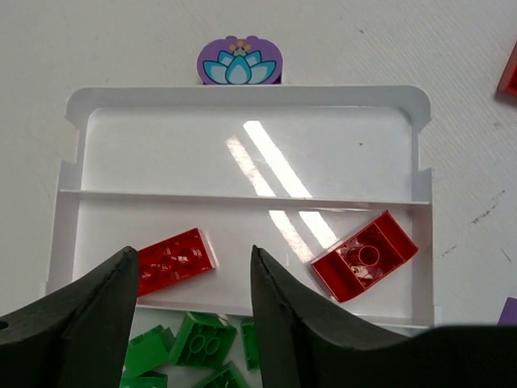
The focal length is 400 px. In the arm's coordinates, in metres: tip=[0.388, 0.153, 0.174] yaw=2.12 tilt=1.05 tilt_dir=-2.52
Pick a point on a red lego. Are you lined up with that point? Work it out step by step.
Red lego: pixel (381, 247)
Where the gripper would land if it went straight down: (226, 267)
Gap right in the picture ≈ 0.101 m
Gap up in the picture ≈ 0.012 m
Picture right, in the arm's axes = (cos(yaw), sin(yaw)) = (cos(2.12), sin(2.12)) = (-0.522, 0.853)
Picture up, in the arm's axes = (-sin(yaw), cos(yaw)) = (-0.853, -0.522)
Move = gap right * picture right + gap up * picture up = 0.101 * (-0.522, 0.853) + 0.012 * (-0.853, -0.522) = (-0.063, 0.080) m
Goal = tip + move = (0.388, 0.153) + (-0.063, 0.080) = (0.325, 0.233) m
Distance to move = sqrt((-0.063)^2 + 0.080^2) = 0.102 m
Lined up (within 0.02 m)? 0.102 >= 0.02, so no
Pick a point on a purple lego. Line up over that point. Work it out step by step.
Purple lego: pixel (231, 60)
Where the gripper would land if it went straight down: (226, 267)
Gap right in the picture ≈ 0.005 m
Gap up in the picture ≈ 0.150 m
Picture right, in the arm's axes = (cos(yaw), sin(yaw)) = (cos(2.12), sin(2.12)) = (-0.522, 0.853)
Picture up, in the arm's axes = (-sin(yaw), cos(yaw)) = (-0.853, -0.522)
Move = gap right * picture right + gap up * picture up = 0.005 * (-0.522, 0.853) + 0.150 * (-0.853, -0.522) = (-0.131, -0.074) m
Goal = tip + move = (0.388, 0.153) + (-0.131, -0.074) = (0.257, 0.079) m
Distance to move = sqrt((-0.131)^2 + (-0.074)^2) = 0.150 m
Already lined up (within 0.02 m)? 0.150 >= 0.02, so no
